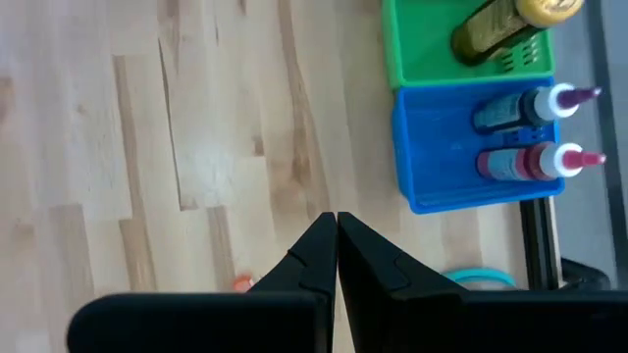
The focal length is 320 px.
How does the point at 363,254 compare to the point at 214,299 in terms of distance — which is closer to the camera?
the point at 214,299

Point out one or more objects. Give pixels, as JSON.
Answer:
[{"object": "green bin", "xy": [407, 59]}, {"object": "yellow cap", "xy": [549, 8]}]

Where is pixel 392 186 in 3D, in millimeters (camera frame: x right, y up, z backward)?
(83, -12, -334)

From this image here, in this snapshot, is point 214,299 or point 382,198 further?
point 382,198

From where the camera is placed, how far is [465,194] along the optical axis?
0.318m

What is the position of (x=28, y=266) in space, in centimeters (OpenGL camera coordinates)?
(-26.0, -8.3, -29.0)

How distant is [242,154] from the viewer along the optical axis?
0.315 metres

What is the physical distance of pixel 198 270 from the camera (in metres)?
0.309

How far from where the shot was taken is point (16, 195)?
0.289 m

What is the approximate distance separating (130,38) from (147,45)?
1.7 centimetres

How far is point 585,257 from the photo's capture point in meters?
1.289

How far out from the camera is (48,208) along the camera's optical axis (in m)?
0.293

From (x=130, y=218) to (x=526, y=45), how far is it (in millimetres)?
420

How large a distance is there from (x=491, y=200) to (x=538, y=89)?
3.96 inches

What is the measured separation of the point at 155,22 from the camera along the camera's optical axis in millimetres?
305

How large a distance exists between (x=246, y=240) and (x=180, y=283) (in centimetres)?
7.5

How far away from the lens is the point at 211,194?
0.311 metres

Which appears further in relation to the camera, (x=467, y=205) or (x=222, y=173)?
(x=222, y=173)
